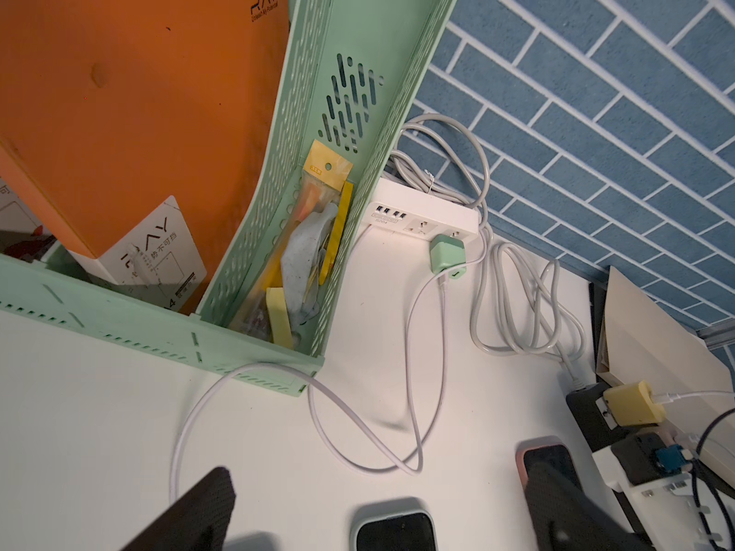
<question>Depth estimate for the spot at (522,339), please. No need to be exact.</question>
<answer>Depth: 41 cm.</answer>
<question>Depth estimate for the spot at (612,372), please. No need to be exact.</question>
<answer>Depth: 41 cm.</answer>
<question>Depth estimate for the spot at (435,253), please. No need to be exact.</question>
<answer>Depth: 40 cm.</answer>
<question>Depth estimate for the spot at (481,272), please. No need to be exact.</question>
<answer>Depth: 44 cm.</answer>
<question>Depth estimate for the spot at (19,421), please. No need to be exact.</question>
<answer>Depth: 20 cm.</answer>
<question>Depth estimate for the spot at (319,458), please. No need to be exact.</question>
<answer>Depth: 25 cm.</answer>
